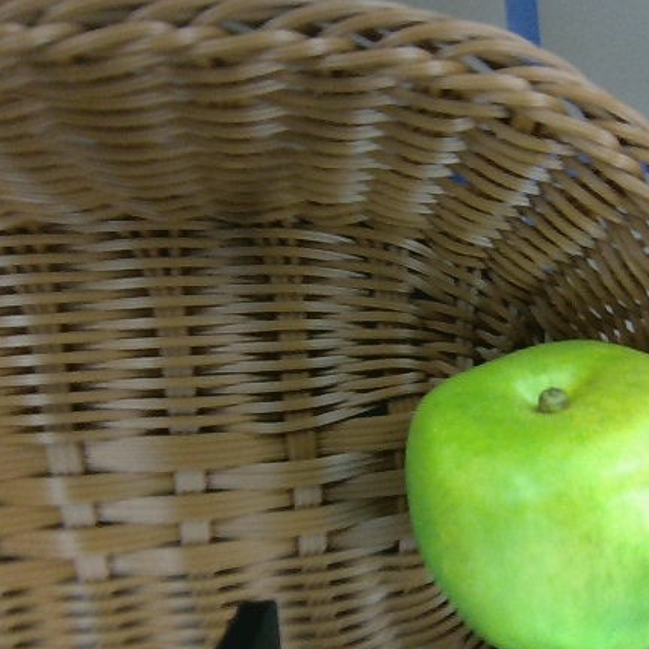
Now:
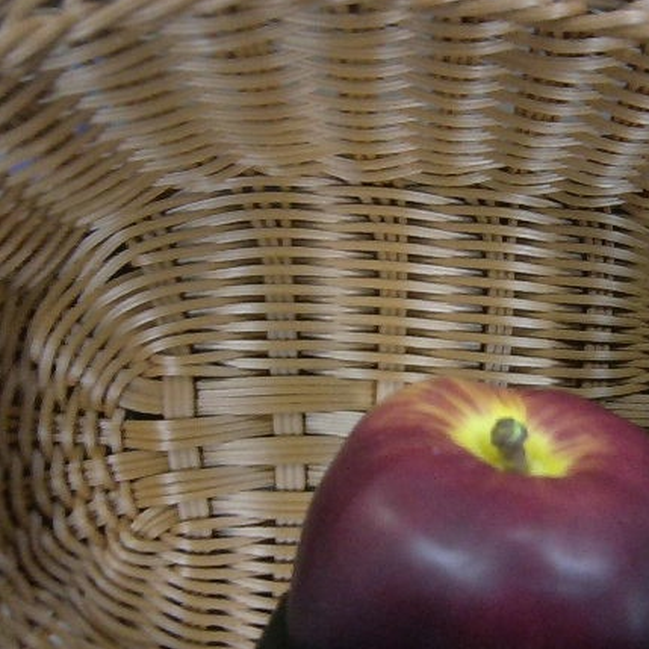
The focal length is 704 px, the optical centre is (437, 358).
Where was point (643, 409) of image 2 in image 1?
[362, 433]
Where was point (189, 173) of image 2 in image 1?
out of view
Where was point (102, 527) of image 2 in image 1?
out of view
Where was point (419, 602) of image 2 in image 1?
out of view
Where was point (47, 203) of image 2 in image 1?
out of view
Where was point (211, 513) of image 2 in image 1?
out of view
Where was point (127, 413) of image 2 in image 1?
out of view
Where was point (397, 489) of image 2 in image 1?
out of view
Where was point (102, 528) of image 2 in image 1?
out of view
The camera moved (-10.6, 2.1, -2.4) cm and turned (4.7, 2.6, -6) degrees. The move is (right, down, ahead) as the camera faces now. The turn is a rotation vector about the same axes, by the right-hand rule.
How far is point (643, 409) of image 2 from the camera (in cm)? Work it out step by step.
Same point in image 1: (362, 433)
Lens distortion: small
Without the rotation = (362, 433) rotated by (-4.7, -2.6, 6) degrees = (318, 482)
Parallax in x = 318 - 643 = -325 px
Pixels from centre = 318 - 437 = -119 px
Depth = (focal length · move right - pixels from centre · move ahead) / parallax = (704 · (-10.6) - (-119) · (-2.4)) / (-325) = (-7462.4 - 285.6) / (-325) = -7748 / (-325) = 23.8 cm
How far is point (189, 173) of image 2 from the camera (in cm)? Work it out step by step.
Same point in image 1: out of view, so can't triangulate
Depth ≈ 20.0 cm
